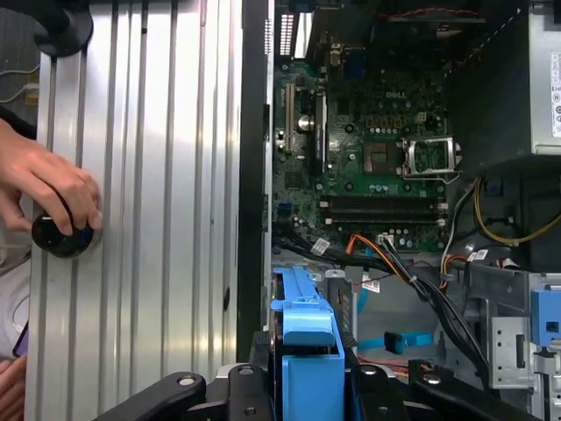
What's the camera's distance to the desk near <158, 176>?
Approx. 18.1 in
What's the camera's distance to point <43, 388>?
Approx. 17.4 in
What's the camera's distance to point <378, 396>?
Approx. 3.8 in
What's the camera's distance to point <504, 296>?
Approx. 12.9 in
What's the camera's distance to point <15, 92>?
Approx. 51.7 in
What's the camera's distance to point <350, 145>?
Approx. 17.5 in
